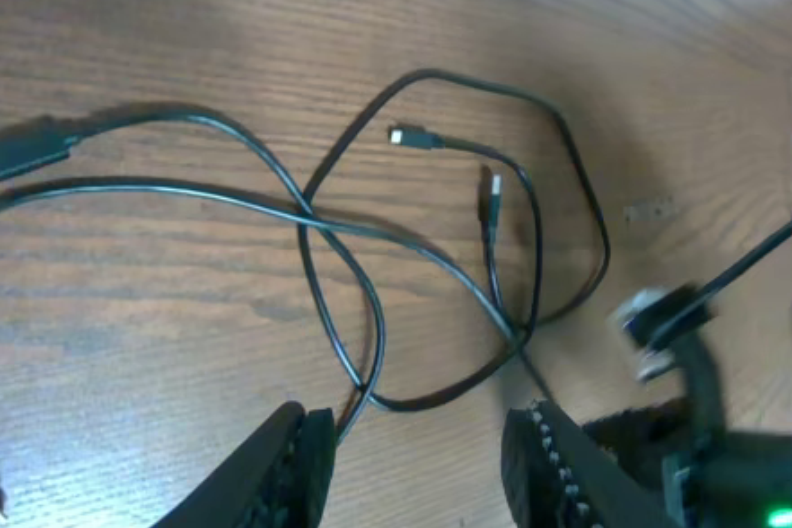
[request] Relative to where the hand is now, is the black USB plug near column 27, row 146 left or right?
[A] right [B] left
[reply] [B]
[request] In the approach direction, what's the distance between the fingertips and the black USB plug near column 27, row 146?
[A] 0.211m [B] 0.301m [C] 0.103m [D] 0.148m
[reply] [D]
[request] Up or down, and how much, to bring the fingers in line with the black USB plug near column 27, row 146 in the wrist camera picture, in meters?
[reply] up 0.001m
